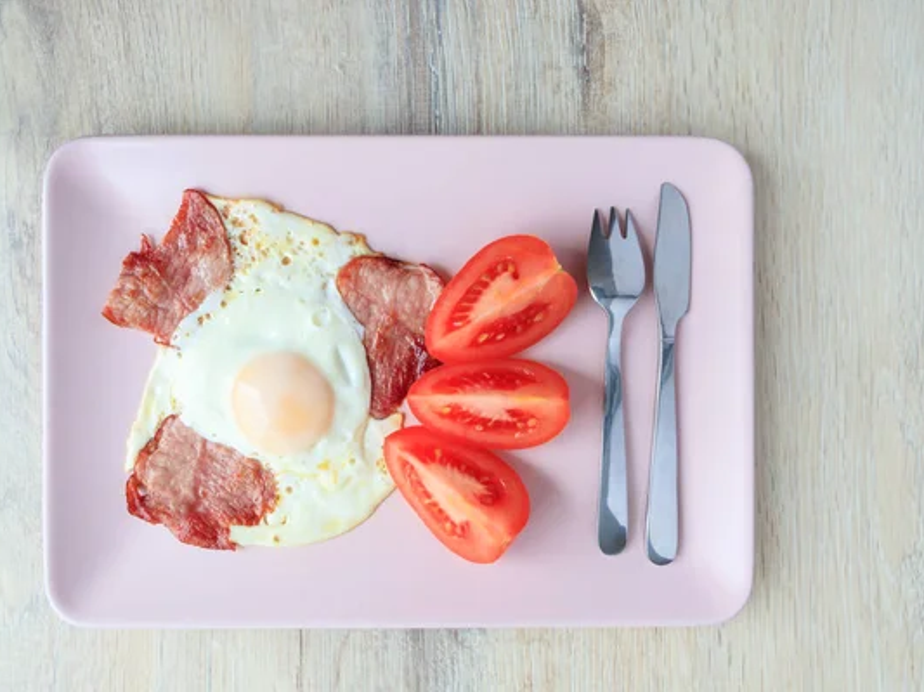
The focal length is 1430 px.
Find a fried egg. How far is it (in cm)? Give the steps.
Position in the image: (279, 377)
Edges: (245, 200), (311, 540)
Span in the image = √((311 − 245)² + (540 − 200)²) = 346 px
Physical span ≈ 14.1 cm
Depth = focal length × physical span ÷ span in the image = 1430 × 14.1 ÷ 346 = 58.3 cm
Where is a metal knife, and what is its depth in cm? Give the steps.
Position in the image: (666, 389)
Edges: (659, 562), (673, 188)
Span in the image = √((673 − 659)² + (562 − 188)²) = 374 px
Physical span ≈ 15.4 cm
Depth = focal length × physical span ÷ span in the image = 1430 × 15.4 ÷ 374 = 58.9 cm
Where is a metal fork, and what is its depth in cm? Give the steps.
Position in the image: (616, 302)
Edges: (612, 552), (616, 208)
Span in the image = √((616 − 612)² + (552 − 208)²) = 344 px
Physical span ≈ 14.1 cm
Depth = focal length × physical span ÷ span in the image = 1430 × 14.1 ÷ 344 = 58.6 cm
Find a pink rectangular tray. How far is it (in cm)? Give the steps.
Position in the image: (444, 236)
Edges: (49, 382), (751, 387)
Span in the image = √((751 − 49)² + (387 − 382)²) = 702 px
Physical span ≈ 28.9 cm
Depth = focal length × physical span ÷ span in the image = 1430 × 28.9 ÷ 702 = 58.9 cm
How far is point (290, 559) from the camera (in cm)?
58.9
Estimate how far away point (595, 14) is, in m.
0.603
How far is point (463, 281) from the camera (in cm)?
57.2
